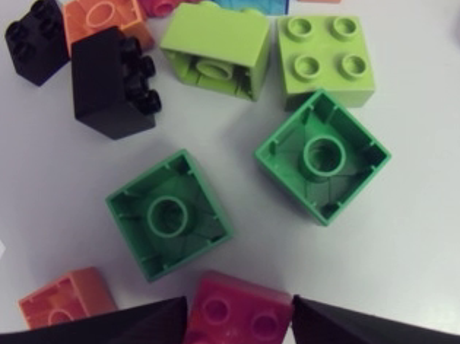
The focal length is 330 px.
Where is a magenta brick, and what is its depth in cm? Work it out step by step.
Position in the image: (235, 331)
Endpoints: (188, 315), (280, 343)
Size in the image = √((280 − 188)² + (343 − 315)²) = 96 px
True size ≈ 3.1 cm
Depth = focal length × true size ÷ size in the image = 330 × 3.1 ÷ 96 = 10.7 cm
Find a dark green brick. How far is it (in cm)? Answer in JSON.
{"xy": [167, 215], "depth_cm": 11.0}
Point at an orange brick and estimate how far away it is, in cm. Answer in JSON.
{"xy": [69, 296], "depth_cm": 10.8}
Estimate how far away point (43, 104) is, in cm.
12.9
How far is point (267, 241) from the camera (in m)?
0.121
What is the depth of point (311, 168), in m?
0.099
